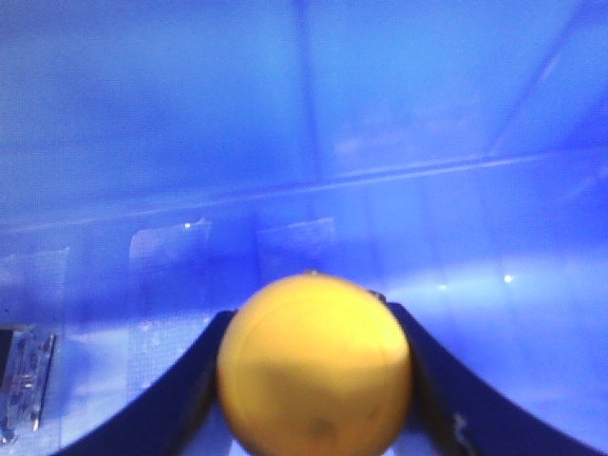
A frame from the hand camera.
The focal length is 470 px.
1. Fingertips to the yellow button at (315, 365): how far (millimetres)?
Approx. 30 millimetres
